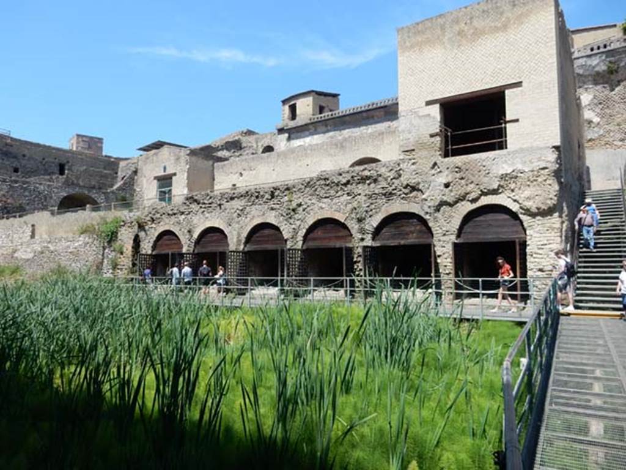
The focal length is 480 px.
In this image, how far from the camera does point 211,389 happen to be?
4820 millimetres

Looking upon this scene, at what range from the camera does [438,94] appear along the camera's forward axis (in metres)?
13.9

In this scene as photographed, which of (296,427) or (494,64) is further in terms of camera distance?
(494,64)

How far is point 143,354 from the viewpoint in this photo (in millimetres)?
4699

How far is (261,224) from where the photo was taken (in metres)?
17.1

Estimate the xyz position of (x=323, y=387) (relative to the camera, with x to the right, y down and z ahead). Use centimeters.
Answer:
(8, 116, 362)

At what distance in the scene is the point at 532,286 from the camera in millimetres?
10344

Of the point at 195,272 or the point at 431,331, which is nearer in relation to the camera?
the point at 431,331

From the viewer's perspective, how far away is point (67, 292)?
850cm

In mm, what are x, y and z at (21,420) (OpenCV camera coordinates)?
(-2551, 1619, 4176)

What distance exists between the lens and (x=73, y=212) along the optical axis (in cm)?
2589

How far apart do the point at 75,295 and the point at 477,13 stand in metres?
12.5

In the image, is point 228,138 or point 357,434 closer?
point 357,434

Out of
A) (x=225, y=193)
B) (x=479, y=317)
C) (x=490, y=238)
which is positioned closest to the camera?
(x=479, y=317)

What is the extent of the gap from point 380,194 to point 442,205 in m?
1.93

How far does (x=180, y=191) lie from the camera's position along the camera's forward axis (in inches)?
974

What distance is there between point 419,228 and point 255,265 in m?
6.78

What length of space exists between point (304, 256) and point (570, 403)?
11.4m

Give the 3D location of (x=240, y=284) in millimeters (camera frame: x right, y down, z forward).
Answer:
(-2587, 1779, 17031)

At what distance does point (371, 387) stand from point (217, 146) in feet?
99.4

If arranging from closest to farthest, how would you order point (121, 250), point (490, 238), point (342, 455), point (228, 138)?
1. point (342, 455)
2. point (490, 238)
3. point (121, 250)
4. point (228, 138)

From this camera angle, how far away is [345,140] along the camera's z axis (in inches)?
806

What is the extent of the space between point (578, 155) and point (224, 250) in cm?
1305
